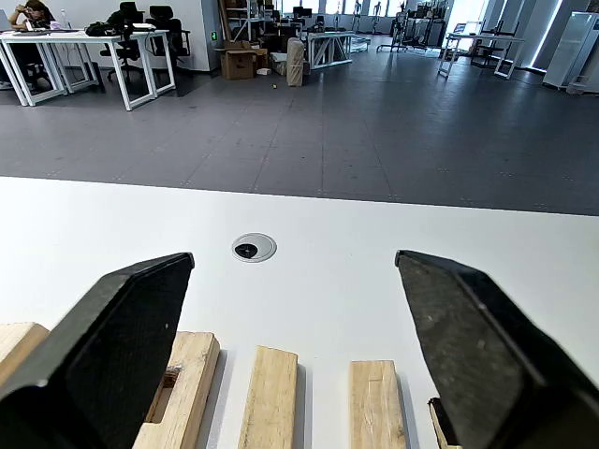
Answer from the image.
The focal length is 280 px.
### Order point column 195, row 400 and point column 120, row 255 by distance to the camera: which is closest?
point column 195, row 400

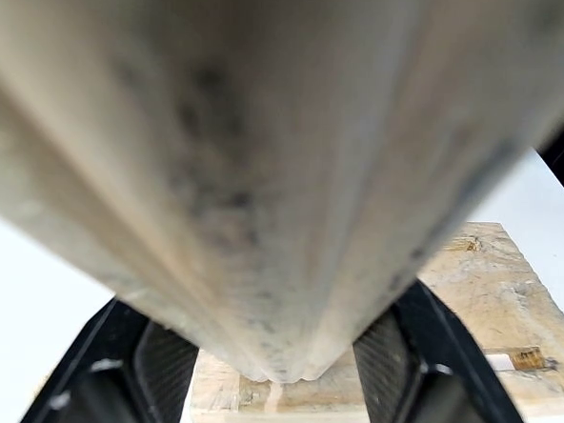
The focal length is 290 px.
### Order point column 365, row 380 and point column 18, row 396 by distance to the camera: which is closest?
point column 365, row 380

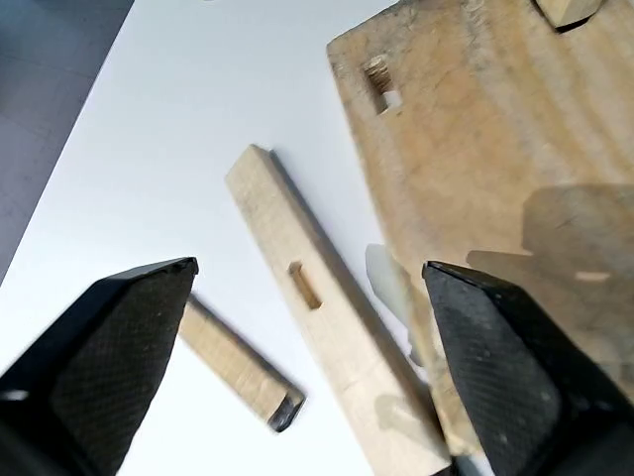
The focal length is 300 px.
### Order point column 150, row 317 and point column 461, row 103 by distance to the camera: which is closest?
point column 150, row 317

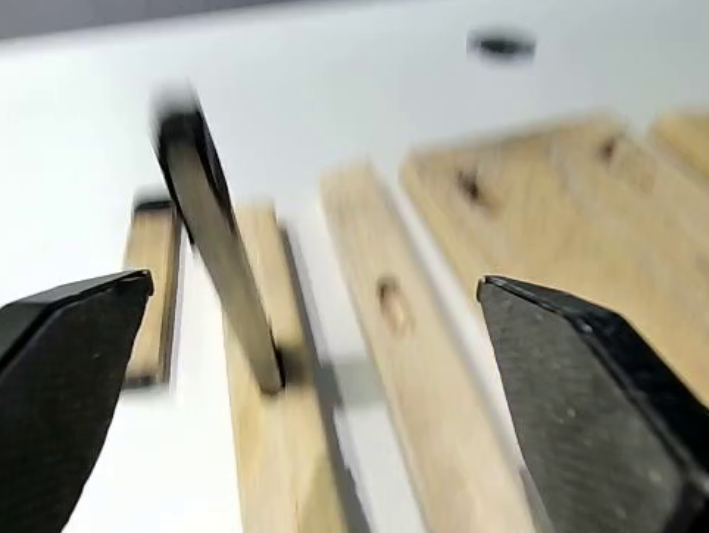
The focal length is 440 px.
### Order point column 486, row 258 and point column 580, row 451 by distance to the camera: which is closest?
point column 580, row 451

